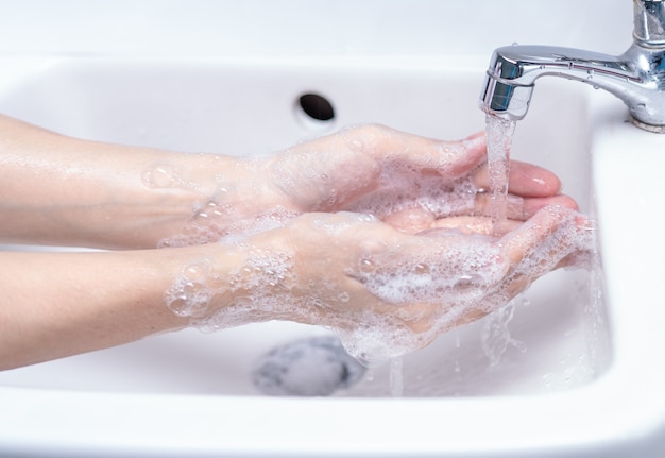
Of the drain hole located at 307,369 and the point at 647,153, the one with the larger depth is the drain hole located at 307,369.
Straight-line distance, the point at 68,18 to the drain hole located at 307,369: 10.9 inches.
The camera is separated from the point at 68,18 by 30.2 inches.
Between the point at 329,94 and the point at 227,311, the distance is 6.5 inches.
